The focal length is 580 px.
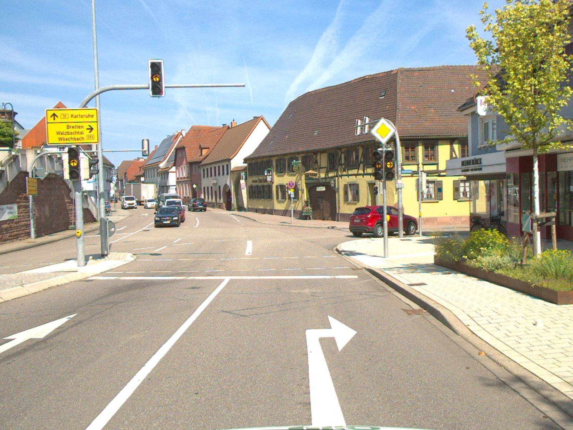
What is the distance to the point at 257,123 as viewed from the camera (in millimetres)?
74579

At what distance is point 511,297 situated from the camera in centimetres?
885

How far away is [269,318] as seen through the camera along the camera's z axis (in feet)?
27.7

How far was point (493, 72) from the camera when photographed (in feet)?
35.8

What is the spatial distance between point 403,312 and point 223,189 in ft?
228

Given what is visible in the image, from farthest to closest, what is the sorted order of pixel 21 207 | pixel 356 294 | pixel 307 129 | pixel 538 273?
pixel 307 129 > pixel 21 207 > pixel 356 294 > pixel 538 273

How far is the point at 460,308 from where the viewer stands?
8.26 metres

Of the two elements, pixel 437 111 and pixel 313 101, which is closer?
pixel 437 111

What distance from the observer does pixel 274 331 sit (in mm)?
7480

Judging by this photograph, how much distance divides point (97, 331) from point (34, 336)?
0.76 m

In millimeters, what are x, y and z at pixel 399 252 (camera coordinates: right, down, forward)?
(3939, 1232, 20146)

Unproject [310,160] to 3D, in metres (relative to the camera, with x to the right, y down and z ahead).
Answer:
(2.24, -4.89, 54.12)

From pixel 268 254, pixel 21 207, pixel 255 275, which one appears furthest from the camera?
pixel 21 207

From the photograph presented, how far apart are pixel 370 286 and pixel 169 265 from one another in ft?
25.2

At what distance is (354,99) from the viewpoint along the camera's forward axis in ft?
170

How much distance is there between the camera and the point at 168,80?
1776cm

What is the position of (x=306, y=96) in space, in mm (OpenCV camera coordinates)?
(2078, -11809, 60345)

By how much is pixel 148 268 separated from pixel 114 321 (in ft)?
27.7

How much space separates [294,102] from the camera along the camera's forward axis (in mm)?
63229

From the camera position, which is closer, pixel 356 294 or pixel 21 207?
pixel 356 294

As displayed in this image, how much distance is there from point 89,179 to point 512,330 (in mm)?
64492

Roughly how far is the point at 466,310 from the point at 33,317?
6.47 meters

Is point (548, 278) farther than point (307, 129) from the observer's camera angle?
No
